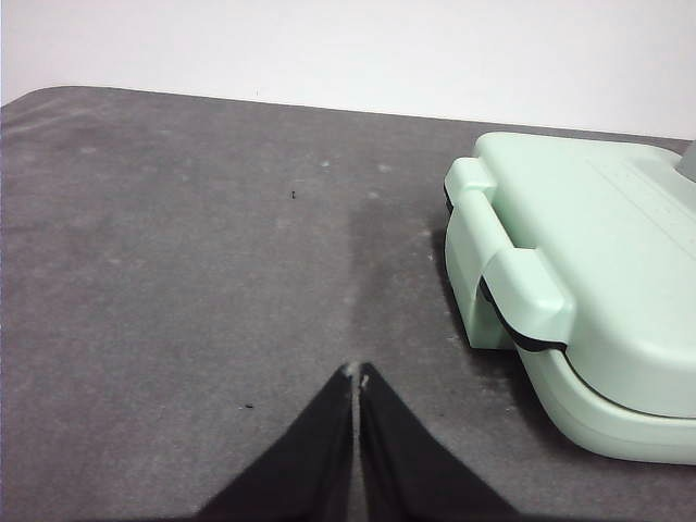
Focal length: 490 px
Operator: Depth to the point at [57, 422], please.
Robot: Maybe 235 millimetres.
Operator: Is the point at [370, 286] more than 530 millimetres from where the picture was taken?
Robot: no
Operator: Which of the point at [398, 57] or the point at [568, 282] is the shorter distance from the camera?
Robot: The point at [568, 282] is closest.
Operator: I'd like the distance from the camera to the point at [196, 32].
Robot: It's 632 millimetres away.
